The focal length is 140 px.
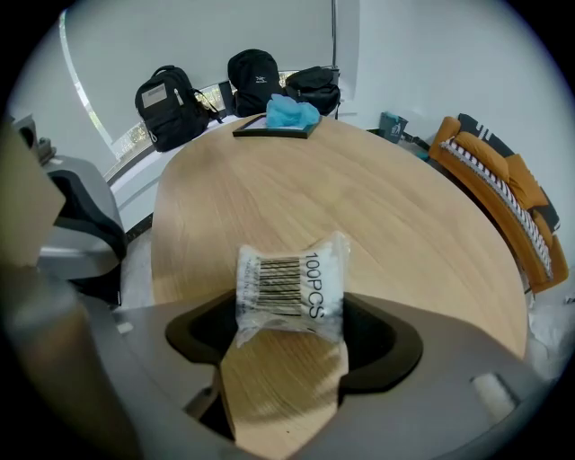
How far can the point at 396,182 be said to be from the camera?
171 mm

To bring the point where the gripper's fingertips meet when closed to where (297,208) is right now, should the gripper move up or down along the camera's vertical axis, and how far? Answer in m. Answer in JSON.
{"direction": "up", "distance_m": 0.074}

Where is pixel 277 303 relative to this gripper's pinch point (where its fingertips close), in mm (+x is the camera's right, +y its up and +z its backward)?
(-1, 6, 30)

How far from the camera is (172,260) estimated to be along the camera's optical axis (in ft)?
0.431

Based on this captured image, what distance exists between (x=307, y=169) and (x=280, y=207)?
84mm

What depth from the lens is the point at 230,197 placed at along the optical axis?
7.02 inches

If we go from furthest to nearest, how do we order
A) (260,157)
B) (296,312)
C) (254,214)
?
1. (260,157)
2. (254,214)
3. (296,312)

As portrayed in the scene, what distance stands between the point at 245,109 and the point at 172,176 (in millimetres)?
673

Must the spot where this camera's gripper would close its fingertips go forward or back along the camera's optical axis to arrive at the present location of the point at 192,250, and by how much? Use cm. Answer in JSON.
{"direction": "forward", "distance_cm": 3.1}

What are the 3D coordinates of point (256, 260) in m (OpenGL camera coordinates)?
(-0.025, -0.026, -0.099)

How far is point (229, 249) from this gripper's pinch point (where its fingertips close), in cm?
7.0

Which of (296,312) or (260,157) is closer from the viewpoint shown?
(296,312)

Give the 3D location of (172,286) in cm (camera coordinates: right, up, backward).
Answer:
(-12.9, -6.5, -11.5)

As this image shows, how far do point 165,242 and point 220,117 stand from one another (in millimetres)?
1031

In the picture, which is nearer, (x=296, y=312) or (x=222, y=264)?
(x=296, y=312)

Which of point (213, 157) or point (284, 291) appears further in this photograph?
point (213, 157)

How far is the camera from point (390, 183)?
0.558 feet

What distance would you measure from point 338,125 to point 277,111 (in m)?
0.166

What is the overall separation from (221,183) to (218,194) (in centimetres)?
2.5

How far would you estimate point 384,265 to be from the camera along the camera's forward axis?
11.1 cm

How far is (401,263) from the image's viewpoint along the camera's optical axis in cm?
11.0

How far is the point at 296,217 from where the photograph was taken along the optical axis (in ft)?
0.490

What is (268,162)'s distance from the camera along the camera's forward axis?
0.218 meters

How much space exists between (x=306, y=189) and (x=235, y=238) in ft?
0.351

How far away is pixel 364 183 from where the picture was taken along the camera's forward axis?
0.565 ft

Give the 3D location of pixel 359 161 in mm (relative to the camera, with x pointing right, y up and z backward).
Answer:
(119, 112, -204)

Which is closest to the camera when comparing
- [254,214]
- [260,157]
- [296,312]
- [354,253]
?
[296,312]
